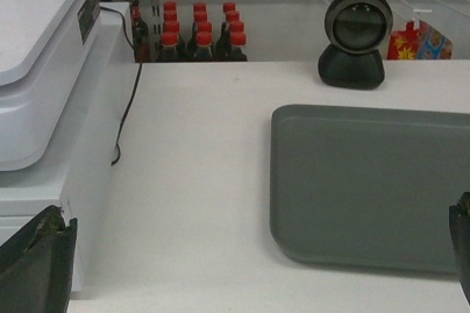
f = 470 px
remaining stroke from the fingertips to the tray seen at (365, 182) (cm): 30.5
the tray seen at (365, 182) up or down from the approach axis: down
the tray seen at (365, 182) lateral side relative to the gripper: right
